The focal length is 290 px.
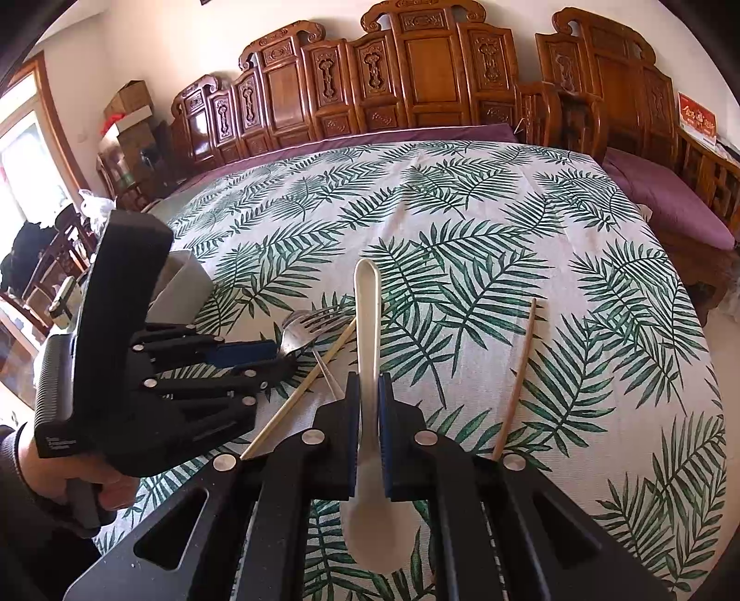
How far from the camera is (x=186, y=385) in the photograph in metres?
0.121

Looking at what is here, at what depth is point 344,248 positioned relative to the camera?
0.295 meters

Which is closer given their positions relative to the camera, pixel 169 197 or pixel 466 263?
pixel 466 263

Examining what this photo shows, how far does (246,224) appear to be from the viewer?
1.308 feet

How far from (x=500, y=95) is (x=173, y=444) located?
1272mm

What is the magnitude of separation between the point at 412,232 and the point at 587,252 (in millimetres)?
189

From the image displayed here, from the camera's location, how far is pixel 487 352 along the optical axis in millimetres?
183

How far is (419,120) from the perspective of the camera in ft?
3.150

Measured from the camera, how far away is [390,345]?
0.671ft

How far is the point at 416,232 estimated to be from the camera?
0.289 m

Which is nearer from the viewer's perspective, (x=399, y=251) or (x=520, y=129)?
(x=399, y=251)

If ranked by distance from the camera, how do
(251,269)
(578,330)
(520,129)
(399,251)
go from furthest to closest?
(520,129) > (251,269) > (399,251) > (578,330)

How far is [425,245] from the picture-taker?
10.65 inches

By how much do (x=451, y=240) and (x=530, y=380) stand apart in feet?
0.526

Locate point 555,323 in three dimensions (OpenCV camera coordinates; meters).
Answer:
(0.141, 0.009, 0.182)

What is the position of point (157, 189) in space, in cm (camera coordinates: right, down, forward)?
(-138.4, -80.5, 136.4)

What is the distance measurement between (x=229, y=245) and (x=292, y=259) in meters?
0.146

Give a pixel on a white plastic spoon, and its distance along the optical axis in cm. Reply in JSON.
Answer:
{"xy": [367, 315], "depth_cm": 13.5}
